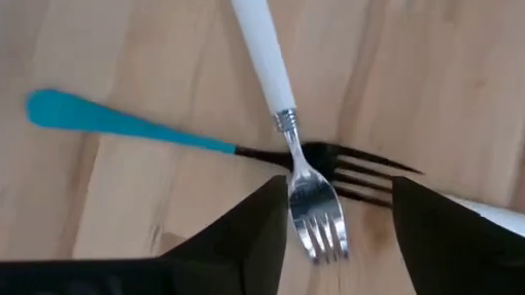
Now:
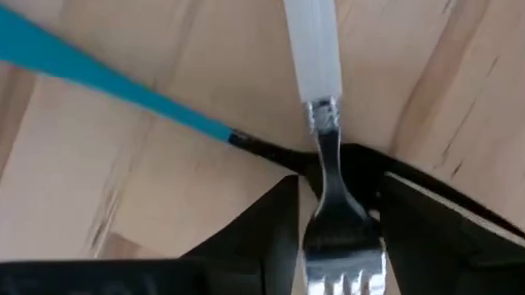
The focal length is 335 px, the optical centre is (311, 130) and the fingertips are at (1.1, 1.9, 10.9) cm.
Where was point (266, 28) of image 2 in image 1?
[245, 77]
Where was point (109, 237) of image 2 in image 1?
[163, 236]
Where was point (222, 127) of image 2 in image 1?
[228, 145]
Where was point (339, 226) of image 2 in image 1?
[308, 189]
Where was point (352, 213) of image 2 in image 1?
[315, 179]
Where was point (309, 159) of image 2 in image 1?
[287, 155]
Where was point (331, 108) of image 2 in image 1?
[289, 114]
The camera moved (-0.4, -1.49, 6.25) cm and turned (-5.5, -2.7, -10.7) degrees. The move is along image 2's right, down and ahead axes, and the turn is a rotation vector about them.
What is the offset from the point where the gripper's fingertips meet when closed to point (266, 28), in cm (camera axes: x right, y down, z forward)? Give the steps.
Match in image 1: (245, 77)
Lens distortion: small
Corrected for the turn = (245, 77) rotated by (5.5, 2.7, 10.7) degrees = (274, 34)
Parallax in x = 274 - 266 = 8 px, too small to triangulate
Depth ~ 11.1 cm
Right of the camera = (x - centre x) * depth / focal length = (266 - 311) * 11.1 / 335 = -1.5 cm
Down from the camera = (y - centre y) * depth / focal length = (28 - 130) * 11.1 / 335 = -3.4 cm
Offset = (right, down, depth) - fingertips = (-1.5, -3.4, 11.1) - (1.1, 1.9, 10.9) = (-2.6, -5.3, 0.2) cm
Would closing now pinch that exact spot? no
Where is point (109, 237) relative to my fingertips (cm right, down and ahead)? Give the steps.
Match in image 1: (163, 236)
Lens distortion: small
Corrected for the turn = (163, 236) rotated by (5.5, 2.7, 10.7) degrees = (171, 174)
Parallax in y = 174 - 237 = -63 px
Pixels from centre = 174 - 130 = 44 px
Depth = (focal length * move down - pixels from centre * move ahead) / parallax = (335 * (-1.49) - 44 * 6.25) / (-63) = (-499.15 - 275) / (-63) = -774.15 / (-63) = 12.3 cm
Right of the camera = (x - centre x) * depth / focal length = (109 - 311) * 12.3 / 335 = -7.4 cm
Down from the camera = (y - centre y) * depth / focal length = (237 - 130) * 12.3 / 335 = 3.9 cm
Offset = (right, down, depth) - fingertips = (-7.4, 3.9, 12.3) - (1.1, 1.9, 10.9) = (-8.5, 2.0, 1.4) cm
Would closing now pinch that exact spot? no
